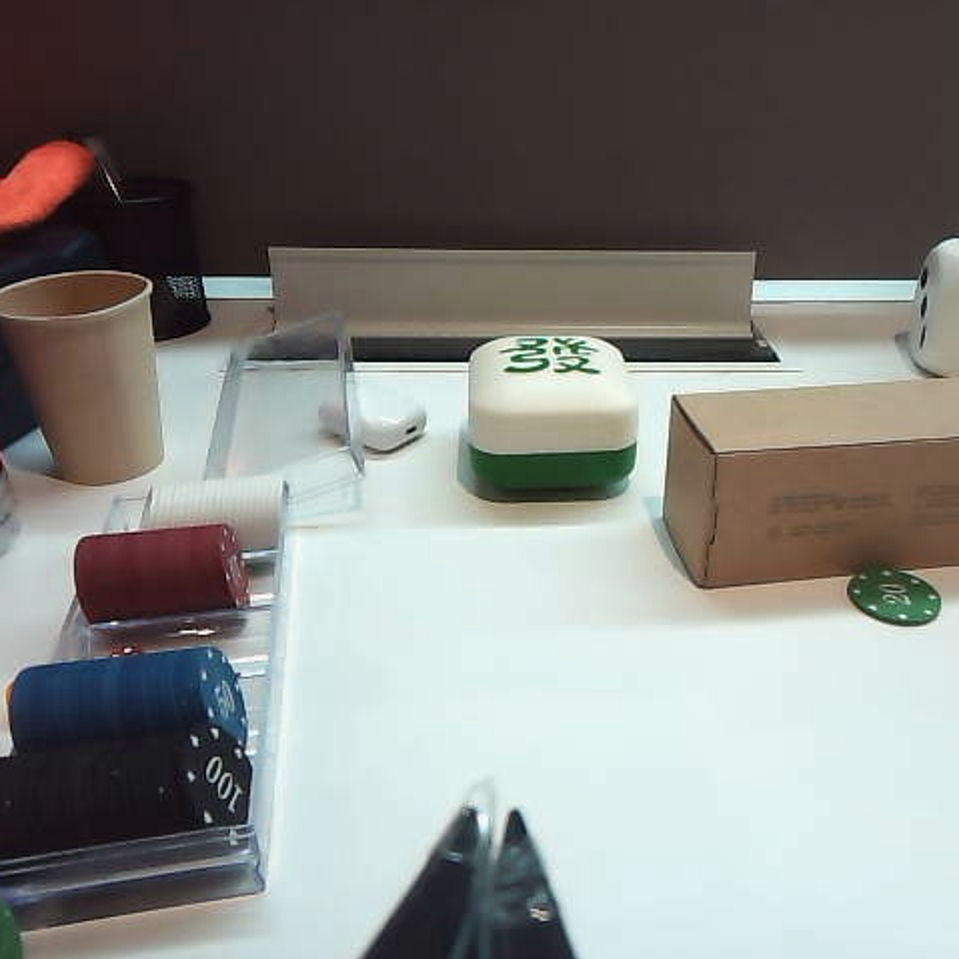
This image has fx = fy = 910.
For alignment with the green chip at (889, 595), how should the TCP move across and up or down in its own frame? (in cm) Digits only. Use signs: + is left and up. -14.3, -15.6
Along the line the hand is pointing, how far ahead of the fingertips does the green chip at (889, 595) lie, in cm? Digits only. 26.0
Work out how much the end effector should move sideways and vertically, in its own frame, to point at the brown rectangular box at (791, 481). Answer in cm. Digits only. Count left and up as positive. -9.8, -10.6
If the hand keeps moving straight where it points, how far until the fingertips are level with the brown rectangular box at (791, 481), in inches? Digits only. 10.7
